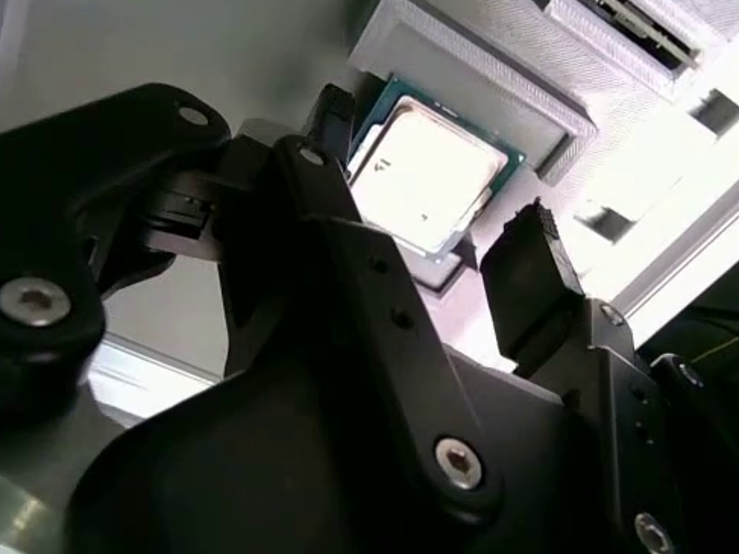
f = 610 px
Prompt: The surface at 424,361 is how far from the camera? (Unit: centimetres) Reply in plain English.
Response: It's about 7.9 centimeters away.

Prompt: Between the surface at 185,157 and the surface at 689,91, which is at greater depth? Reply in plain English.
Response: It's the surface at 689,91.

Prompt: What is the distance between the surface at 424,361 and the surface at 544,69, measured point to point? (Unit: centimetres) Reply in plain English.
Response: My estimate is 9.4 centimeters.

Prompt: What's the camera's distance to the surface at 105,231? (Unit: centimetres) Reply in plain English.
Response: About 8.7 centimeters.

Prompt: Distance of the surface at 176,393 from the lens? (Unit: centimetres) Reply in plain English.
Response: 22.2 centimeters or so.

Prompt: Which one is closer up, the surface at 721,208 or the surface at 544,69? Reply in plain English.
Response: The surface at 544,69, it seems.

